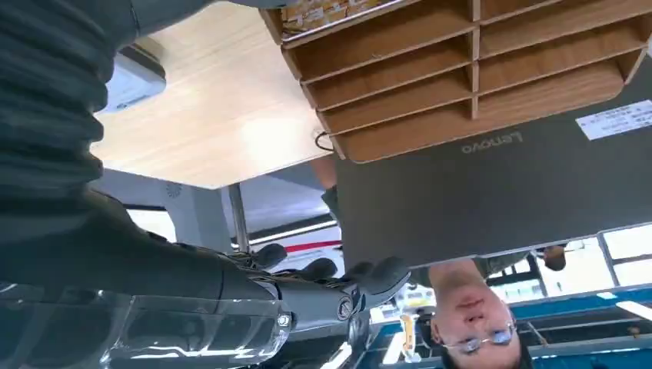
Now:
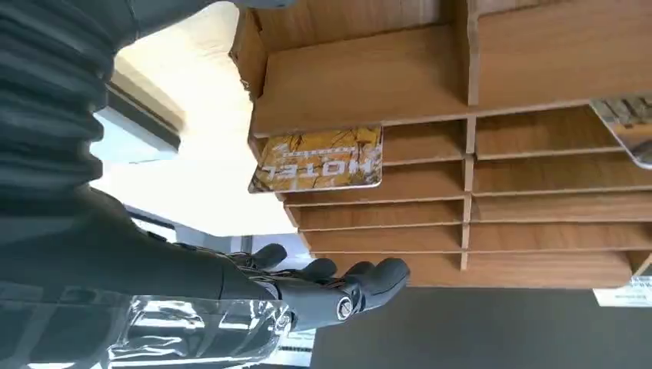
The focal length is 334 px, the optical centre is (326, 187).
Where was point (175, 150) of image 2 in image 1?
[163, 80]
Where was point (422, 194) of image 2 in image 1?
[433, 36]
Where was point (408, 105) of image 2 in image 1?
out of view
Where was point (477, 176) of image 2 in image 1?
[483, 1]
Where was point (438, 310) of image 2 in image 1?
[449, 180]
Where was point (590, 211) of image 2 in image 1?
[586, 19]
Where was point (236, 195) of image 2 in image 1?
[227, 133]
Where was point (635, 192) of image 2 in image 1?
out of view
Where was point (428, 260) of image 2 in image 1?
[440, 118]
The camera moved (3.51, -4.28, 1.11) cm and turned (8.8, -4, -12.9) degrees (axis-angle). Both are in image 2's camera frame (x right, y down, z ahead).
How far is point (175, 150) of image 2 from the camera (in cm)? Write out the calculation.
Same point in image 1: (163, 80)
Lens distortion: small
Without the rotation = (163, 80) rotated by (-8.8, 4, 12.9) degrees = (217, 108)
Shift in x = 217 - 175 = 42 px
Pixels from centre = 217 - 326 = -109 px
Depth = (focal length × move right - pixels from centre × move ahead) / shift = (334 × 3.51 - (-109) × 1.11) / 42 = (1172.34 - (-120.99)) / 42 = 1293.33 / 42 = 30.8 cm
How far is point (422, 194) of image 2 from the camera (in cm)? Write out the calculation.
Same point in image 1: (433, 36)
Lens distortion: small
Without the rotation = (433, 36) rotated by (-8.8, 4, 12.9) degrees = (478, 120)
Shift in y = 120 - 194 = -74 px
Pixels from centre = 120 - 187 = -67 px
Depth = (focal length × move down - pixels from centre × move ahead) / shift = (334 × (-4.28) - (-67) × 1.11) / (-74) = (-1429.52 - (-74.37)) / (-74) = -1355.15 / (-74) = 18.3 cm
